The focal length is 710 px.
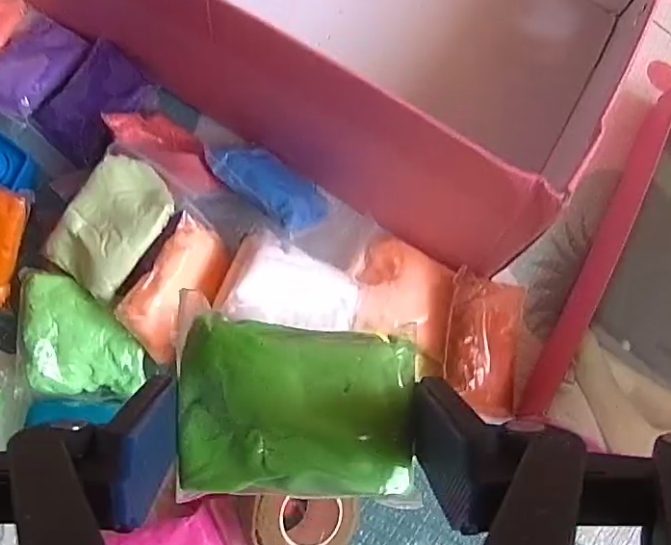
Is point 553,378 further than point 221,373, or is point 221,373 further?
point 553,378

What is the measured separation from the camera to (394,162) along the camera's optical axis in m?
0.278

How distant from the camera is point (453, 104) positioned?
0.367 meters

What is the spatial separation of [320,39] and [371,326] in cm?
16.1

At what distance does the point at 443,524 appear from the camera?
31.1 cm

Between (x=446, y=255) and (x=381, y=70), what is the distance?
109mm

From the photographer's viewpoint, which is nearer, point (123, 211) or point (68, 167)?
point (123, 211)

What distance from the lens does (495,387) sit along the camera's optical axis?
1.035ft

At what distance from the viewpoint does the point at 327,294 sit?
0.292 m

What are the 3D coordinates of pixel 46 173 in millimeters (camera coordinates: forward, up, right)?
(325, 47, -139)

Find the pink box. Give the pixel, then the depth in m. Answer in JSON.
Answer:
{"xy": [291, 60], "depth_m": 0.253}

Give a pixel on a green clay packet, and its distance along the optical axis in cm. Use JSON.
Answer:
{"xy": [291, 416], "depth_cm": 13.7}

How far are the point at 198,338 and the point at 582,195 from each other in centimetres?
27.9

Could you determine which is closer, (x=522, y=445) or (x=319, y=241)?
(x=522, y=445)

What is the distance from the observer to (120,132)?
0.308 m

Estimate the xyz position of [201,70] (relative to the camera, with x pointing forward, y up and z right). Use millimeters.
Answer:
(304, 89, -58)

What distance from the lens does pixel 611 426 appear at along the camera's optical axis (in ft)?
0.976

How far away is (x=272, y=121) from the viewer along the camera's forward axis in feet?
1.014

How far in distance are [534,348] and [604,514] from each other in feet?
0.830
